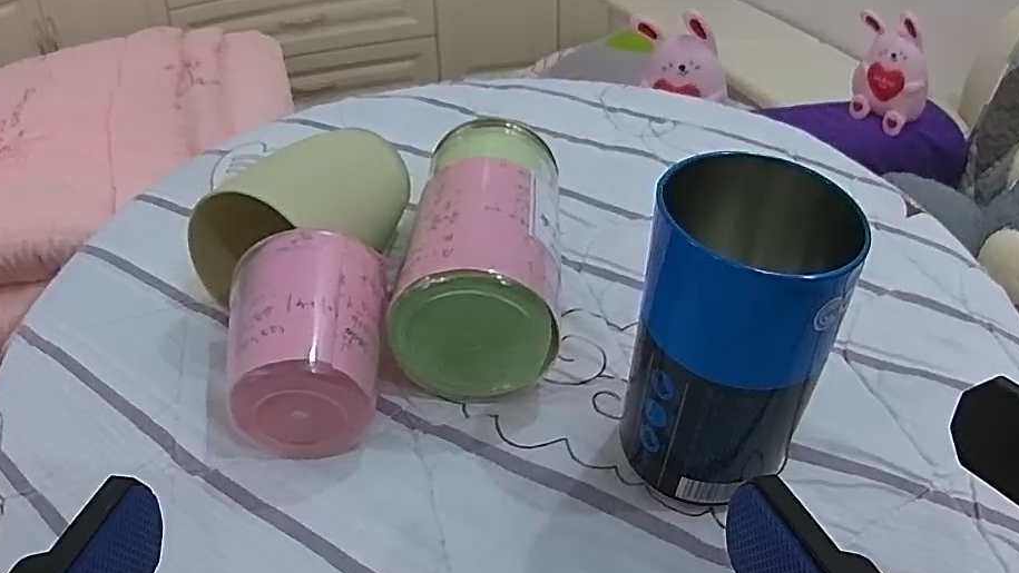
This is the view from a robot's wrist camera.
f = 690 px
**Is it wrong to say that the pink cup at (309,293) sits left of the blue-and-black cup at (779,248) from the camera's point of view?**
no

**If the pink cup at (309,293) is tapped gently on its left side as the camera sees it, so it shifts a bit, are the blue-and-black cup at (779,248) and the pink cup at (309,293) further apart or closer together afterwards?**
closer together

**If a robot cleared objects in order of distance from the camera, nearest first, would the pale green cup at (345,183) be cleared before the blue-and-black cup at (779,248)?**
no

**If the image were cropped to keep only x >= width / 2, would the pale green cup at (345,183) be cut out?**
yes

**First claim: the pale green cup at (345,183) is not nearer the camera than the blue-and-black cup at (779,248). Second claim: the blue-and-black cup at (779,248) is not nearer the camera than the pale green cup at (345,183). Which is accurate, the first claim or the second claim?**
the first claim

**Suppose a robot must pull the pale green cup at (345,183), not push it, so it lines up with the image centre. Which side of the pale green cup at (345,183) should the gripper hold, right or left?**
right

